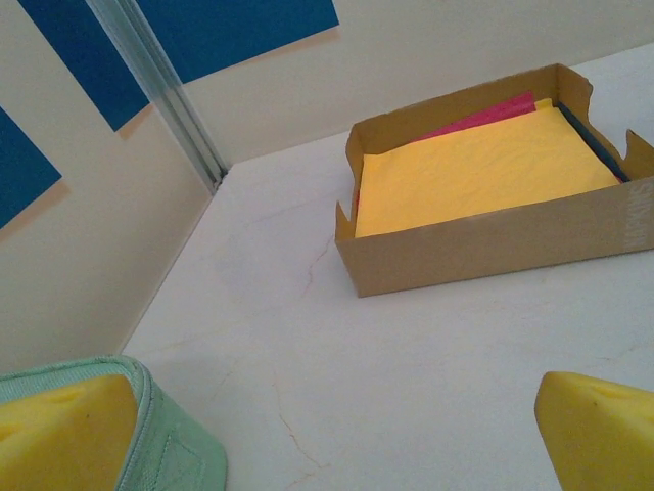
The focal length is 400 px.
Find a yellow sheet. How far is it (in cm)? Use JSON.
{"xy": [525, 159], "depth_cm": 35.4}
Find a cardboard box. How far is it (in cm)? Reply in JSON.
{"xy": [605, 222], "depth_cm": 24.2}
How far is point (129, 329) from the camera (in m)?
0.47
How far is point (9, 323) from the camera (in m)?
0.35
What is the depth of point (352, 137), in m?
0.42
